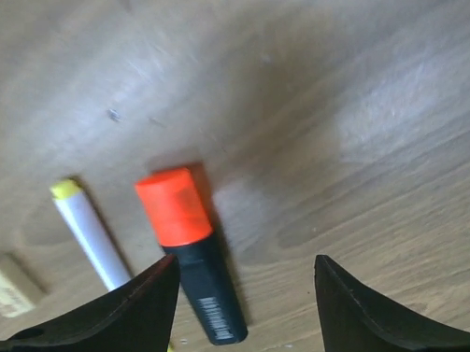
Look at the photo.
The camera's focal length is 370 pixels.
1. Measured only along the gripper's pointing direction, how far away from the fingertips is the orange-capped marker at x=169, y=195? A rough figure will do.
Around 3 centimeters to go.
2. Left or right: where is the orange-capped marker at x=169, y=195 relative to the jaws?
Left, as far as I can tell.
